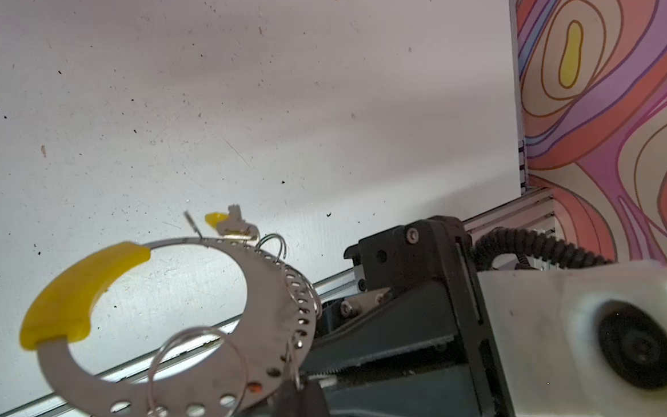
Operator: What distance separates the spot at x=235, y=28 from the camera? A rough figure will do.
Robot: 404 millimetres
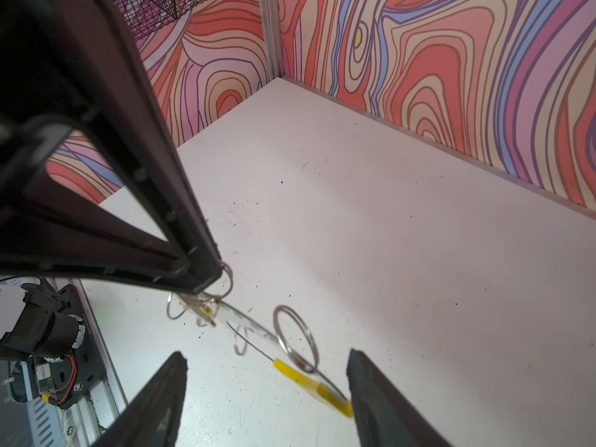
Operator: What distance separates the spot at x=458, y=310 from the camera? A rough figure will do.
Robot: 400 millimetres
